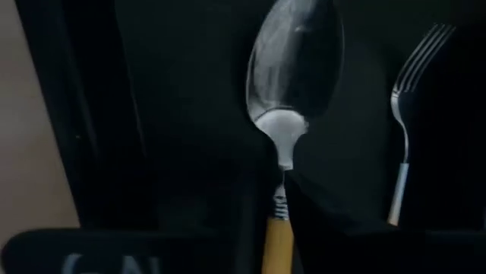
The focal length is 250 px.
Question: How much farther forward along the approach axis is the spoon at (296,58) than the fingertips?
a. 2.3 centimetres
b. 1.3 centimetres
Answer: a

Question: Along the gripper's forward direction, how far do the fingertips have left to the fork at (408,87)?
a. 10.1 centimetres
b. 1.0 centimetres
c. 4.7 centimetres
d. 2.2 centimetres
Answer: c

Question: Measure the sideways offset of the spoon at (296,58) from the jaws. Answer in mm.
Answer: 14 millimetres to the right

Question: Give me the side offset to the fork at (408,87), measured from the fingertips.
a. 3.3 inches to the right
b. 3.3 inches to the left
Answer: a

